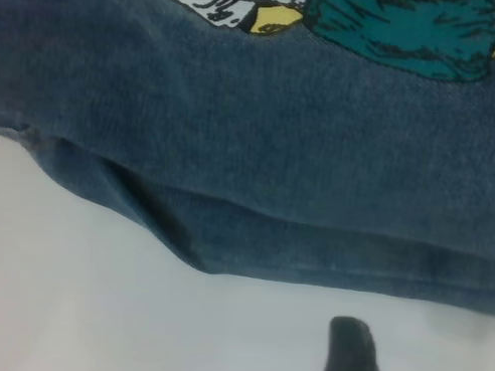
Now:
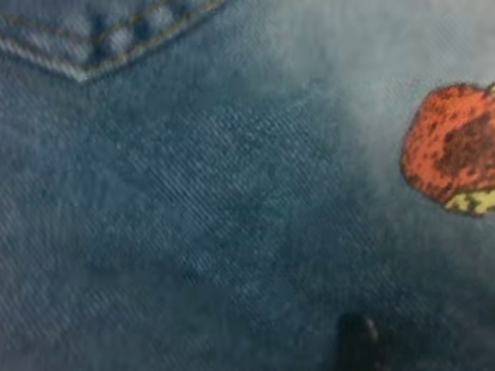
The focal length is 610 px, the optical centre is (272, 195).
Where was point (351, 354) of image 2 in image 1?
on the gripper
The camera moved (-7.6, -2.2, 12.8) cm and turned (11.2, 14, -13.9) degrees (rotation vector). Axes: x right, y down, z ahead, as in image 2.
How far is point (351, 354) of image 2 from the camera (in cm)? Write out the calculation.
Same point in image 1: it moves with the camera, so can't triangulate
Depth by eye ≈ 10.6 cm
